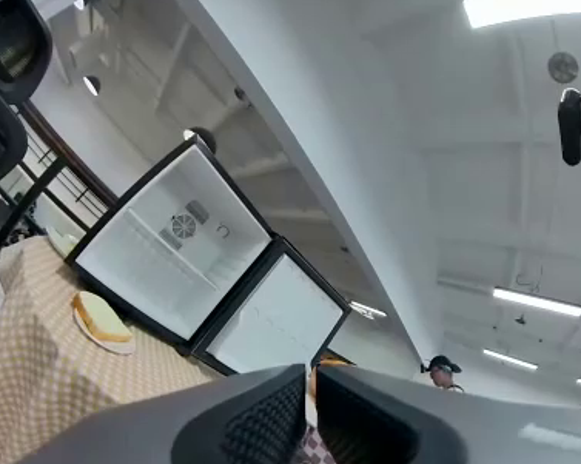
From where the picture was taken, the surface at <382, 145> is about 7.8 ft away.
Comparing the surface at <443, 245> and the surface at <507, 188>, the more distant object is the surface at <443, 245>.
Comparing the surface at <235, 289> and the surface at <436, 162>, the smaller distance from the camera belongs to the surface at <235, 289>.
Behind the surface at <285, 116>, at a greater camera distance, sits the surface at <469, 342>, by 9.2 ft.
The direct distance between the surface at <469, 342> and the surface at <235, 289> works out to 21.3 ft.
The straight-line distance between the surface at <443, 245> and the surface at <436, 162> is 5.1 ft.
